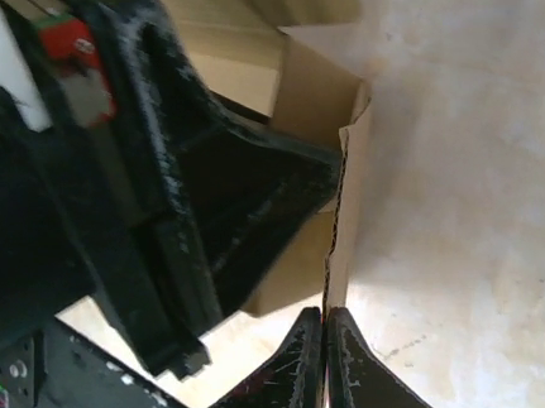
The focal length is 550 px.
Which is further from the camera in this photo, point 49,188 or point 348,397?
point 49,188

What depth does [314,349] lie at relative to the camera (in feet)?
0.355

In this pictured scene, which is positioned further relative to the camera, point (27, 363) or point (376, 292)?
point (27, 363)

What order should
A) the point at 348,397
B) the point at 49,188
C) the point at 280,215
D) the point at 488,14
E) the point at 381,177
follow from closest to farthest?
the point at 348,397 → the point at 49,188 → the point at 280,215 → the point at 488,14 → the point at 381,177

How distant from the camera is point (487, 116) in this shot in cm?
19.3

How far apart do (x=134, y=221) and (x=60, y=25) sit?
1.67 inches

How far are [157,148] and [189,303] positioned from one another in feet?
0.149

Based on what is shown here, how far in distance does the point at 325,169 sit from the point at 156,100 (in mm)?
74

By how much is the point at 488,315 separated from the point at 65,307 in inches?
5.85

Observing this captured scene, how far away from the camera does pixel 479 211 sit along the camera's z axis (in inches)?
7.82

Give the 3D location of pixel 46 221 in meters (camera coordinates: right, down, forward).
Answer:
(-0.047, 0.004, 0.122)

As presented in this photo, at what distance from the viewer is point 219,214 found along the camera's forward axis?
0.150 metres

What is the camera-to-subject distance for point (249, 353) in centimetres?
28.9

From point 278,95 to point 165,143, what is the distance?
0.251 ft

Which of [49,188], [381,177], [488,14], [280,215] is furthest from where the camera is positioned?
[381,177]

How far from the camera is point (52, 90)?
0.099 metres

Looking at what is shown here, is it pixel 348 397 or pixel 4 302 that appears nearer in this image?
pixel 348 397

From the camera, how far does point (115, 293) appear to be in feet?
0.415

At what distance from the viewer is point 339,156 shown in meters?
0.181

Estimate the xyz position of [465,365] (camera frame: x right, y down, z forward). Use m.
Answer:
(0.078, 0.065, 0.209)

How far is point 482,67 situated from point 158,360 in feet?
0.483

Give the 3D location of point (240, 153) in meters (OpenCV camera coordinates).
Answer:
(-0.008, -0.013, 0.145)

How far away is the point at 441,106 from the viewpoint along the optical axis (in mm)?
205
